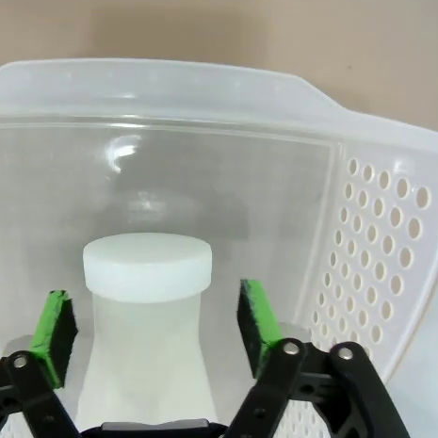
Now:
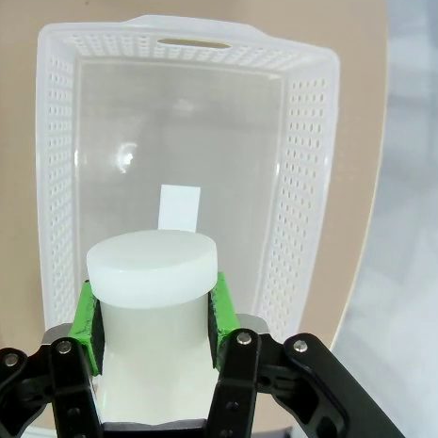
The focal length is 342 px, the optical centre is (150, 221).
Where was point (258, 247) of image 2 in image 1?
hidden
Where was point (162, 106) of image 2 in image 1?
[108, 205]
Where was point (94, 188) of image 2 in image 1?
[15, 322]
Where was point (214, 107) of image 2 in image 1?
[203, 203]
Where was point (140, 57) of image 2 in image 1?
[64, 114]
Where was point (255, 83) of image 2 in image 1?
[282, 156]
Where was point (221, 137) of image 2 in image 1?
[215, 253]
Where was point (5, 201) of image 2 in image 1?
out of view
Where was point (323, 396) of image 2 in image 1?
on the gripper
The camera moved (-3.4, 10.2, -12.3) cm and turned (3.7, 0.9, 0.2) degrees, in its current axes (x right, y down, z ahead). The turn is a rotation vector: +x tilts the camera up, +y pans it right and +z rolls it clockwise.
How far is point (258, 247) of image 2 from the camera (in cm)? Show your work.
Same point in image 1: hidden, so can't triangulate
Estimated depth ≈ 32.8 cm
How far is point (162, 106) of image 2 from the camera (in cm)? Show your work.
Same point in image 1: (108, 205)
Lens distortion: too large to triangulate
Estimated depth ≈ 28.6 cm
